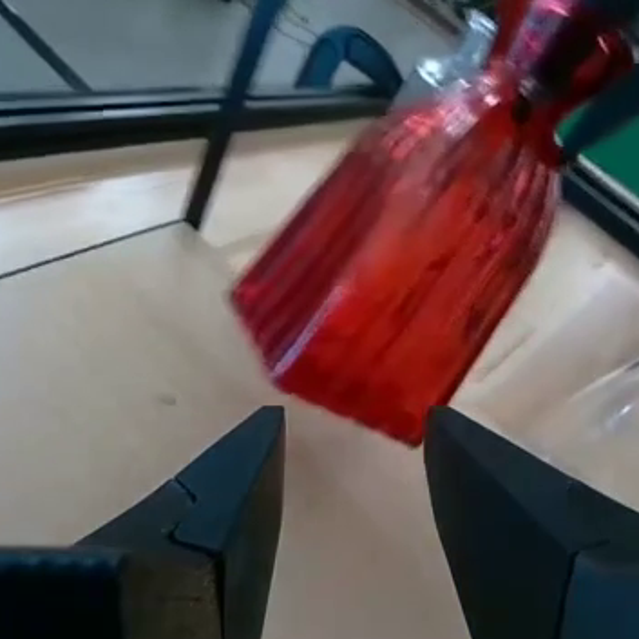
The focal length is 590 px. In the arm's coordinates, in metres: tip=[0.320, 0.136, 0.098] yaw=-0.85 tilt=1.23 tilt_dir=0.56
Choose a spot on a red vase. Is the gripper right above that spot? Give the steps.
Red vase: pixel (375, 292)
Where the gripper would land: (246, 580)
Gap right in the image ≈ 0.006 m
Gap up in the image ≈ 0.044 m
Image right, in the arm's axes = (cos(yaw), sin(yaw)) = (cos(-0.85), sin(-0.85)) = (0.660, -0.751)
Image up, in the arm's axes = (-sin(yaw), cos(yaw)) = (0.751, 0.660)
Move = gap right × image right + gap up × image up = 0.006 × (0.660, -0.751) + 0.044 × (0.751, 0.660) = (0.037, 0.025) m
Goal = tip + move = (0.320, 0.136) + (0.037, 0.025) = (0.357, 0.161) m
Distance to move = √(0.037² + 0.025²) = 0.045 m
Lined up (within 0.02 m)? 0.045 ≥ 0.02, so no
